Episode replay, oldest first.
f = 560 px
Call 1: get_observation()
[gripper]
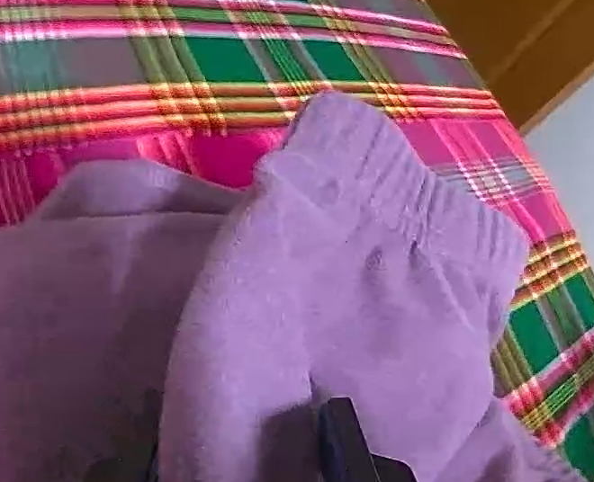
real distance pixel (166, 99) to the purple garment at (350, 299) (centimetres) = 14.5
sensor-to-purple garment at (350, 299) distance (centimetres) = 15.6
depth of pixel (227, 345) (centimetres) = 11.2
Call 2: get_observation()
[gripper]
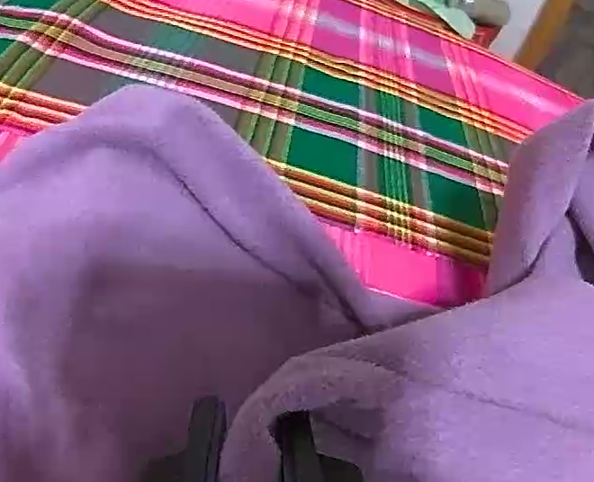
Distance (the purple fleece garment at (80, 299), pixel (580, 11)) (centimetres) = 165.2
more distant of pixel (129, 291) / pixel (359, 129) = pixel (359, 129)
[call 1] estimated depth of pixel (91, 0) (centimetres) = 26.0
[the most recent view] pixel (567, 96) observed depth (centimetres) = 48.6
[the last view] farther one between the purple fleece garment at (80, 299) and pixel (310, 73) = pixel (310, 73)
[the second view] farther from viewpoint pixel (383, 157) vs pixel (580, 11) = pixel (580, 11)
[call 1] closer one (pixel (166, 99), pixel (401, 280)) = pixel (401, 280)
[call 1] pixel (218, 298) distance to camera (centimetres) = 11.9
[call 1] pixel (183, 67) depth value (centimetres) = 26.5
